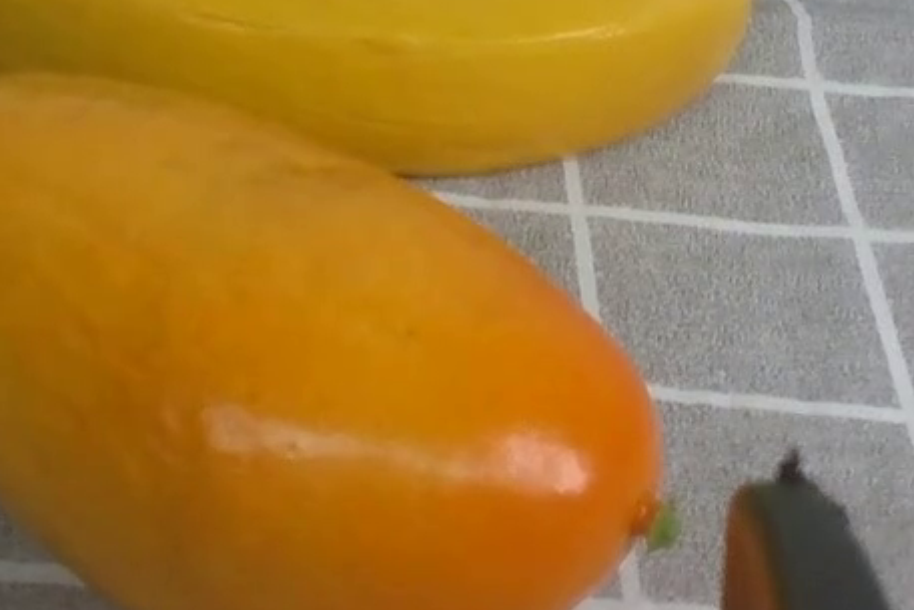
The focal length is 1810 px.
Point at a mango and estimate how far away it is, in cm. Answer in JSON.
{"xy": [251, 372], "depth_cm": 19.9}
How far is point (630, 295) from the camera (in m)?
0.288
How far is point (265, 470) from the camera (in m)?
0.196
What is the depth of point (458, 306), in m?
0.210
